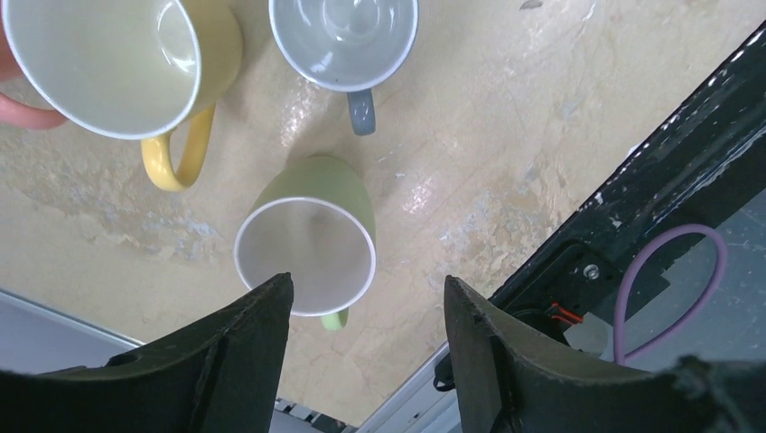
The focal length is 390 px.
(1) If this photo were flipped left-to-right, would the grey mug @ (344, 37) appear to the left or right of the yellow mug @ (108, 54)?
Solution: left
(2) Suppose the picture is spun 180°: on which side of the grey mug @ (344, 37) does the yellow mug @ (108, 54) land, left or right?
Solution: right
